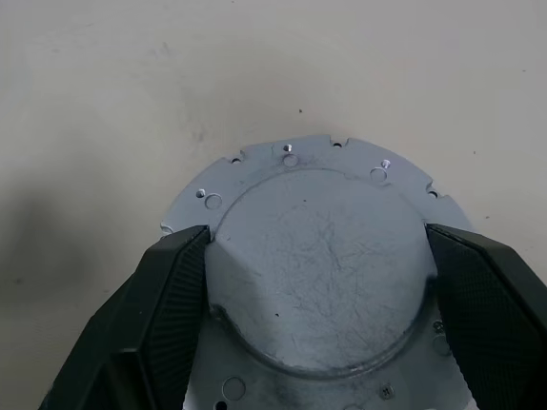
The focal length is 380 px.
How far are the lid near 316,283 and the point at 450,392 from each other? Roughly is fine.

4 cm.

How far does the camera sit from the lid near 316,283? Roughly is fine.

9 cm.

Give the depth of the point at 516,334 relative to the camera. Roughly is fine.

6 cm.

In this picture, how far from the camera is the point at 259,384? Roughly is fine.

8 cm.

Quick one: depth of the point at 283,107? Roughly is fine.

18 cm.

Depth to the point at 450,392, please. Roughly is fine.

8 cm.

Estimate the distance between the camera and the point at 340,181. Roughly is fine.

10 cm.

What is the distance between the camera and the point at 299,257? Roughly is fine.

9 cm.

